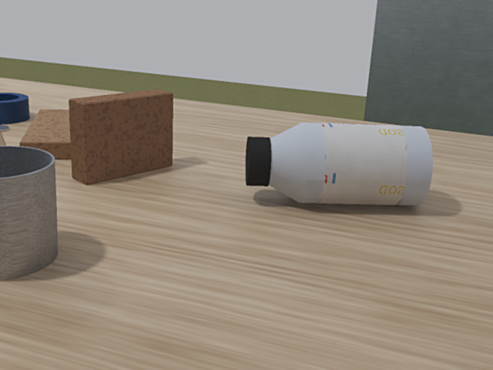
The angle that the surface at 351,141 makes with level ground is 40°.
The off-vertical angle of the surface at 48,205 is 1°.
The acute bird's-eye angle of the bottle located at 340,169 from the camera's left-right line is 4°.
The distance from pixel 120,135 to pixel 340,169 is 5.7 in.
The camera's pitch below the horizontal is 19°.
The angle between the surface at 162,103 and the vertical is 0°.
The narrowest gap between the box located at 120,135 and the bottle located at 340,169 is 2.7 in.
